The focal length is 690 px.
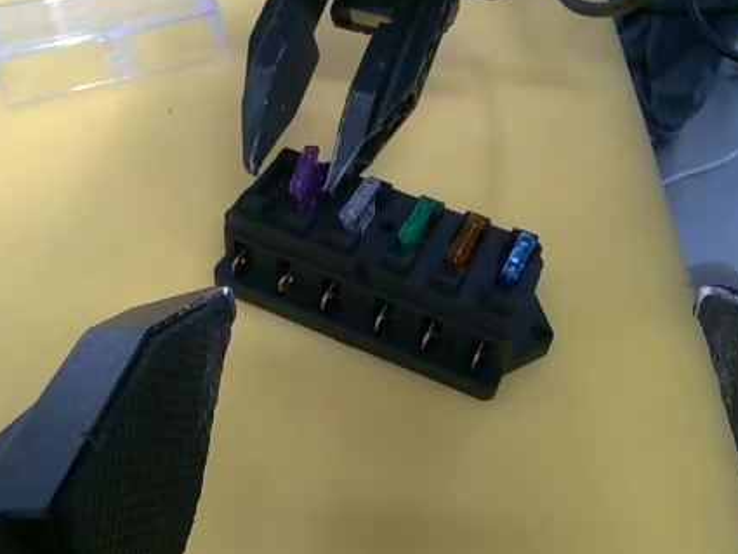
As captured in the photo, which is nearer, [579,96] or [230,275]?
[230,275]

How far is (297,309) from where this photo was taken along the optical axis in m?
0.21

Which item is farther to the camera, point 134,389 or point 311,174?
point 311,174

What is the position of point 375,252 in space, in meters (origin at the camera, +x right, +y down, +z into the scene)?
(0.002, -0.007, 0.198)

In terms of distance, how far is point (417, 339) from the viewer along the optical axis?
204 mm

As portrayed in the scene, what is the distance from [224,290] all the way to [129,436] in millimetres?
37

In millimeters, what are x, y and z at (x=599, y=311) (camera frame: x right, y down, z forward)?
(79, 12, 229)

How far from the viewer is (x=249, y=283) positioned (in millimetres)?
217

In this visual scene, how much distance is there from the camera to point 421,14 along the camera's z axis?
20.9cm

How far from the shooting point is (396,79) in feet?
0.67

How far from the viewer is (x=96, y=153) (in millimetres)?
259

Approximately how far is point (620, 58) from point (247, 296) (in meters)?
0.22

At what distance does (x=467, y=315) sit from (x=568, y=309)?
0.183 feet

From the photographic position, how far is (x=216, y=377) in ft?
0.33

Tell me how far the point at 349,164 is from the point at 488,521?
0.11 m

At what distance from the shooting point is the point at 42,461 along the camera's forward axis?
0.06 m

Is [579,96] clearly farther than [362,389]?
Yes

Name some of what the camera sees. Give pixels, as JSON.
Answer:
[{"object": "clear cover", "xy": [99, 33]}]
